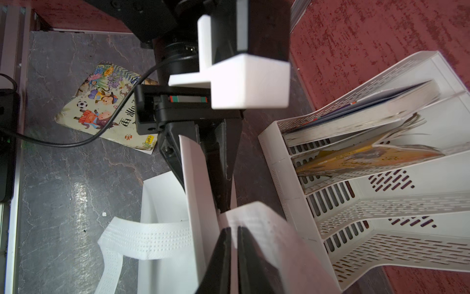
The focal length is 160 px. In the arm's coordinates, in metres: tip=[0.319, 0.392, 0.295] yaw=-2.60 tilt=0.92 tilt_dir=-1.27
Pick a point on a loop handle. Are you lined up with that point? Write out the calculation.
Loop handle: at (147, 242)
Spot straight below the gripper: (192, 226)
Gap right in the picture ≈ -0.051 m
Gap up in the picture ≈ -0.005 m
Picture right, in the arm's axes = (cos(yaw), sin(yaw)) = (cos(-2.60), sin(-2.60)) = (-0.857, -0.516)
Picture up, in the arm's axes = (-sin(yaw), cos(yaw)) = (0.516, -0.857)
Move = gap right × picture right + gap up × picture up = -0.051 × (-0.857, -0.516) + (-0.005) × (0.516, -0.857) = (0.041, 0.031) m
Target = tip + move = (0.319, 0.392) + (0.041, 0.031) = (0.360, 0.423) m
Length of the move = √(0.041² + 0.031²) = 0.051 m
Lined up (within 0.02 m)? 0.051 ≥ 0.02, so no
